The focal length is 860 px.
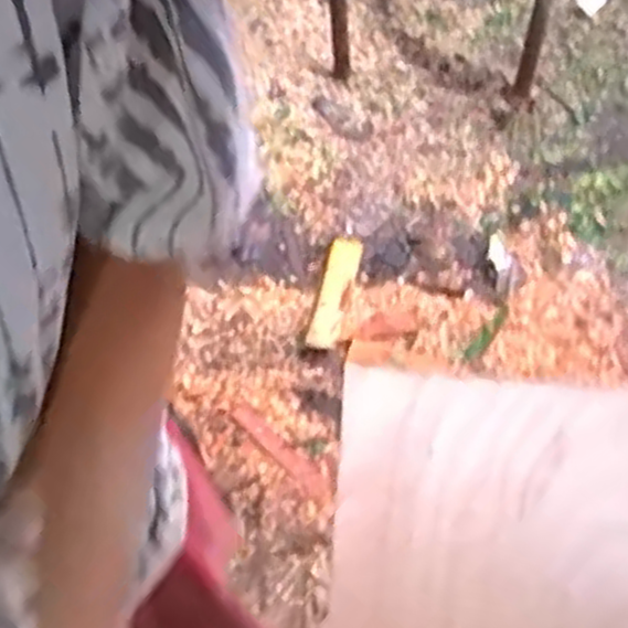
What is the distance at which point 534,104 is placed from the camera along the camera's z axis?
85.85 inches

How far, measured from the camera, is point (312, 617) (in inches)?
62.97

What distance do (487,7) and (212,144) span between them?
7.497 ft

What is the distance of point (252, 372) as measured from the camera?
181.3 centimetres

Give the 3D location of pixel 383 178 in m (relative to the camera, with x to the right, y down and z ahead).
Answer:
(0.169, -0.331, 2.077)

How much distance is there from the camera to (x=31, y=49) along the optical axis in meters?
0.253

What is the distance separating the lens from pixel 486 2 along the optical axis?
2.387 metres

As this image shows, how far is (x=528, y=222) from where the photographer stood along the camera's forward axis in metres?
1.985

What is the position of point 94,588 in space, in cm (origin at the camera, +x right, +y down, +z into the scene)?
(-8.9, 11.2, 35.4)

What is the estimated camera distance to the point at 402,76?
2.286 meters

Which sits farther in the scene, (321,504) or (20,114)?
(321,504)

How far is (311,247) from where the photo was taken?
2.010 m

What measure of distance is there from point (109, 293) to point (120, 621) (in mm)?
133

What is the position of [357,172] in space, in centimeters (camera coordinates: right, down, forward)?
(10.4, -34.2, 206.7)

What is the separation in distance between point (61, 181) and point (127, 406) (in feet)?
0.338

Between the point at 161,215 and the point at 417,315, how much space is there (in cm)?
156.9

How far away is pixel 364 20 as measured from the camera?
7.888 ft

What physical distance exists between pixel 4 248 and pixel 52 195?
0.025 m

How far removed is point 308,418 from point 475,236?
60.1cm
